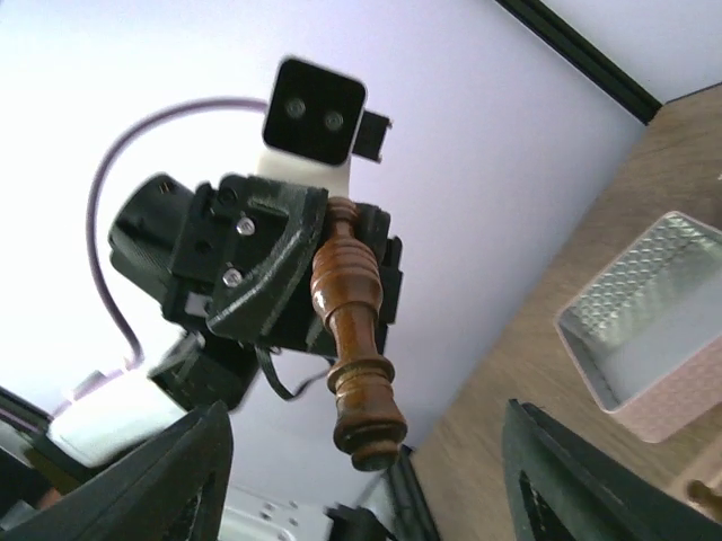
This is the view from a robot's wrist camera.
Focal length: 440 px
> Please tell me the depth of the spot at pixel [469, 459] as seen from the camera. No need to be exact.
Estimated at 59 centimetres.
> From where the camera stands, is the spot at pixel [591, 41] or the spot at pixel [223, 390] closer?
The spot at pixel [223, 390] sits closer.
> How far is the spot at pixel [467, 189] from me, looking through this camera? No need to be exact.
It's 75 centimetres away.
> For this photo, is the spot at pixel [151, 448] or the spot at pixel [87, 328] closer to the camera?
That would be the spot at pixel [151, 448].
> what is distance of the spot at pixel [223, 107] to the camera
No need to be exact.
Estimated at 69 centimetres.
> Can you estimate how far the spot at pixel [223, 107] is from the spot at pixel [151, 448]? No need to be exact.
I'd say 71 centimetres.
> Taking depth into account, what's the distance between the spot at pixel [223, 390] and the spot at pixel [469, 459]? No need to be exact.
It's about 41 centimetres.
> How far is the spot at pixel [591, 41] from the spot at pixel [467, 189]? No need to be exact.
That's roughly 31 centimetres.
